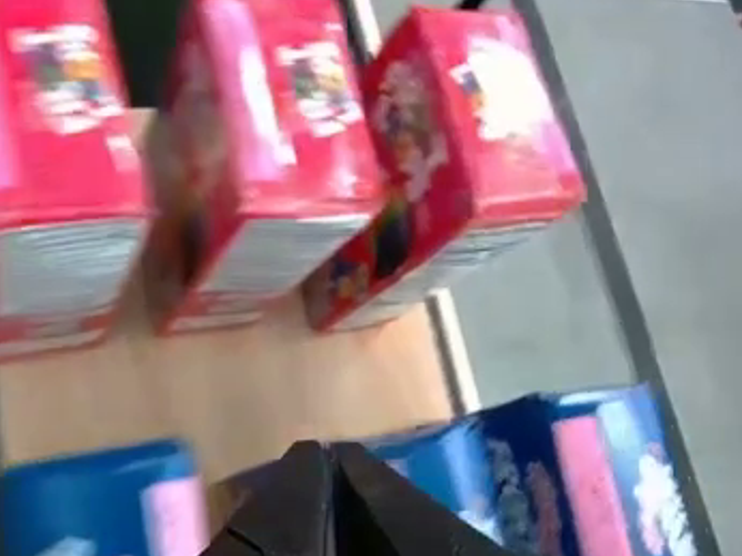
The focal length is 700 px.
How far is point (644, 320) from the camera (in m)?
1.59
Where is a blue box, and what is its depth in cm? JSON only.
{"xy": [104, 507], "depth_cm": 14.4}
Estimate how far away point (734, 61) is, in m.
1.96
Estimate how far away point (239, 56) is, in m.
0.19
